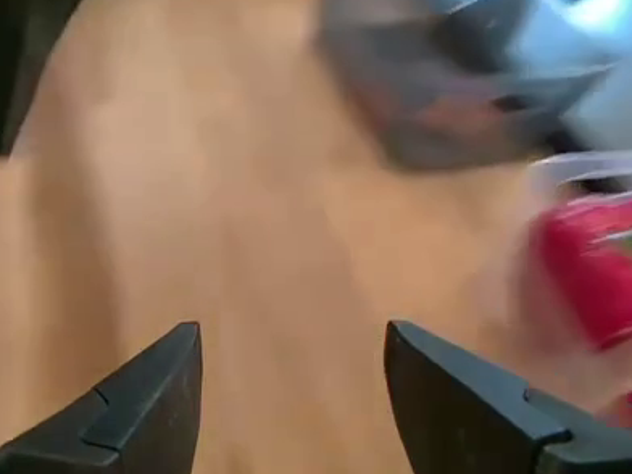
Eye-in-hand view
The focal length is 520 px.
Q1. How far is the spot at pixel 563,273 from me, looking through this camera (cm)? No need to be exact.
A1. Depth: 24 cm.

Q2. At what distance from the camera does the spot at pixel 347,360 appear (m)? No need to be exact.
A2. 0.27 m, roughly.

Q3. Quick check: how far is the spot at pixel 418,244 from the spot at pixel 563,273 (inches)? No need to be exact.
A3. Roughly 4 in in a straight line.

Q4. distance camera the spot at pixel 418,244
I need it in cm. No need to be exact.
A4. Estimated at 33 cm.

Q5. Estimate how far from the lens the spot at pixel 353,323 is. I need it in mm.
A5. It's 280 mm away.

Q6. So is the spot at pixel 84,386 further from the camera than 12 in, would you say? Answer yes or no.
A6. no

